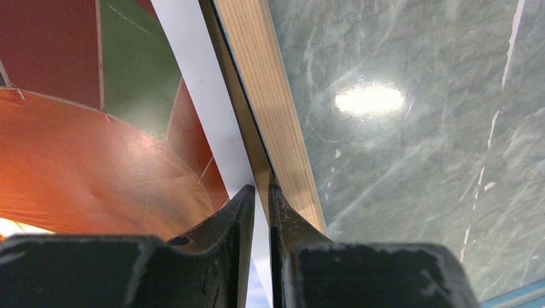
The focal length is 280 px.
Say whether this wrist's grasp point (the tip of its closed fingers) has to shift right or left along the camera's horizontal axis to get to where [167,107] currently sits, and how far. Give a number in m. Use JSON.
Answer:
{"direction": "left", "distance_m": 0.039}

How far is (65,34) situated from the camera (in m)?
0.098

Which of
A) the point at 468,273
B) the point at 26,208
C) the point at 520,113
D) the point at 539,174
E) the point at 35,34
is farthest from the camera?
the point at 468,273

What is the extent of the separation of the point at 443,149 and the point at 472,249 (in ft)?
0.414

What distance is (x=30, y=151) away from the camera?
0.116 m

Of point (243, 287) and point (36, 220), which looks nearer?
point (243, 287)

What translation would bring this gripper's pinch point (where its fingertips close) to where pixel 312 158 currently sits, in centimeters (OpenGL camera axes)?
(2.8, 1.6, -0.4)

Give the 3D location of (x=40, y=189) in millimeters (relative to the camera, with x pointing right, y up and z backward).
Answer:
(-106, -16, -126)

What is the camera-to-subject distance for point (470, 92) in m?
0.153

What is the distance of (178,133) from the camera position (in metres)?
0.126

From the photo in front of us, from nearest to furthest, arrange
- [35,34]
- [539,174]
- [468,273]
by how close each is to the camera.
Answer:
[35,34] < [539,174] < [468,273]

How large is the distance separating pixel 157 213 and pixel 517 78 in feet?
0.696

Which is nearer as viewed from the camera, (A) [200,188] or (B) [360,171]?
(A) [200,188]

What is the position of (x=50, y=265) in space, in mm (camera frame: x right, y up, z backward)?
(-26, -13, -32)

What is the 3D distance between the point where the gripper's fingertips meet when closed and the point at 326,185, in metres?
0.042

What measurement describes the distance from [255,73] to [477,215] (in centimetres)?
20.8

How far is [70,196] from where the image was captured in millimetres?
130

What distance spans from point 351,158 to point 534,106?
0.119m

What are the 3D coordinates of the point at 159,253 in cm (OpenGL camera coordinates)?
(-1.4, -1.2, -3.5)

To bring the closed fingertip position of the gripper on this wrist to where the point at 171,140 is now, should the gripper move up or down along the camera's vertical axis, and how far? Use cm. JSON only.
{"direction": "up", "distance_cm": 2.5}

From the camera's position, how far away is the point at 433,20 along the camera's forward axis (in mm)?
128

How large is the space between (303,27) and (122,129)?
8.9cm

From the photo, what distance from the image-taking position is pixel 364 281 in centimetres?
3.1

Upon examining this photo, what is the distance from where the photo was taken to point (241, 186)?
0.146 m

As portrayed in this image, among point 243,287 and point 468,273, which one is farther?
point 468,273

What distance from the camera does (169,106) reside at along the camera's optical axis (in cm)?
11.9

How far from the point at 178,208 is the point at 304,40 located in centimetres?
10.4
